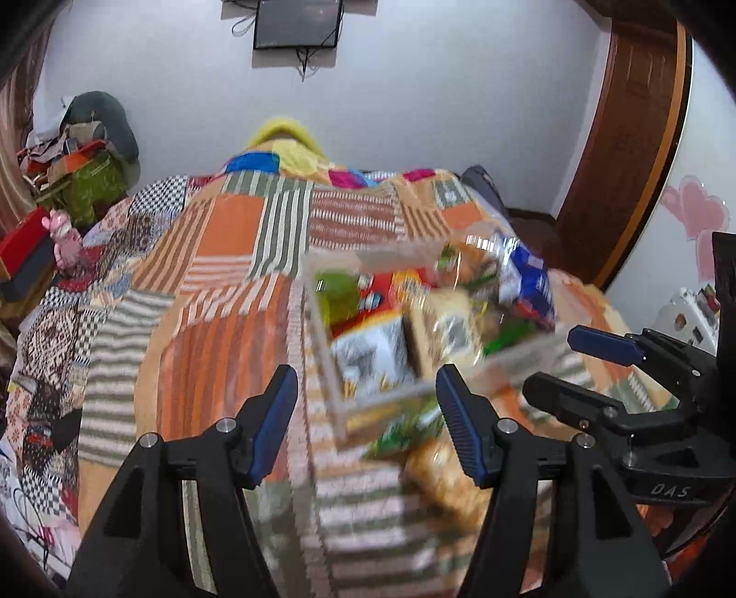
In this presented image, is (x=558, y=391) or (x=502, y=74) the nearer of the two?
(x=558, y=391)

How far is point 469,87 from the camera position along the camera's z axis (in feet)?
3.948

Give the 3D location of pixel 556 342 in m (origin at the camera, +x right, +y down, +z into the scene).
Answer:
(0.160, 0.037, 0.202)

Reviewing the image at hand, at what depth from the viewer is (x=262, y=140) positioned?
1225mm

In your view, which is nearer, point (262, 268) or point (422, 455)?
point (422, 455)

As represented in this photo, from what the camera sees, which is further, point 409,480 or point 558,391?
point 409,480

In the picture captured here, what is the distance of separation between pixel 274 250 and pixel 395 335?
34.8cm

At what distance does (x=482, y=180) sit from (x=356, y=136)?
78.5 cm

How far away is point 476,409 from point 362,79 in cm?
154.3

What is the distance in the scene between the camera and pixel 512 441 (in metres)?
0.066

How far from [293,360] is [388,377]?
0.359 ft

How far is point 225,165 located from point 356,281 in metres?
0.635

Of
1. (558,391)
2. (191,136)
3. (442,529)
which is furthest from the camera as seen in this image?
(191,136)

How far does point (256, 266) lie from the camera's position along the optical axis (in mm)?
448

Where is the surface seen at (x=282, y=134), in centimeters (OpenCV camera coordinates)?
(-43.9, -84.4, 123.4)

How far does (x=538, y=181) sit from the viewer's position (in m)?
1.741

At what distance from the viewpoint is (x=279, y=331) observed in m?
0.283

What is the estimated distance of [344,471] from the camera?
0.190m

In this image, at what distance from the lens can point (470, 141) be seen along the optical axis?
1.468 metres

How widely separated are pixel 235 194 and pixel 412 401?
0.567 m

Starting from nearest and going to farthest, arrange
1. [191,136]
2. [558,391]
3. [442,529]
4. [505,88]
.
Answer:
[558,391]
[442,529]
[191,136]
[505,88]

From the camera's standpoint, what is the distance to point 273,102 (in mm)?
1111

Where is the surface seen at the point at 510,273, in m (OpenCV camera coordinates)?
(0.130, -0.023, 0.235)
